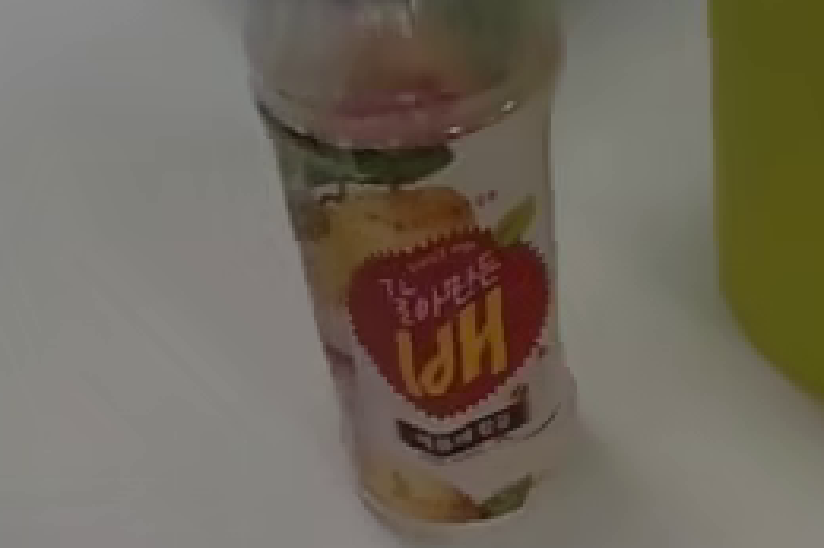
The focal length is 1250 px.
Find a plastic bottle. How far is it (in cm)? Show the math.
Location: (413, 163)
Opposite edges: (256, 108), (554, 98)
Span in the image = sqrt((554 - 256)^2 + (108 - 98)^2) = 298 px
Real span ≈ 6.2 cm
Depth = focal length * real span / span in the image = 1250 * 6.2 / 298 = 26.0 cm
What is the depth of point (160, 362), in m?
0.420
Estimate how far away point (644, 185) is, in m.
0.463
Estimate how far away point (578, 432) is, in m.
0.388
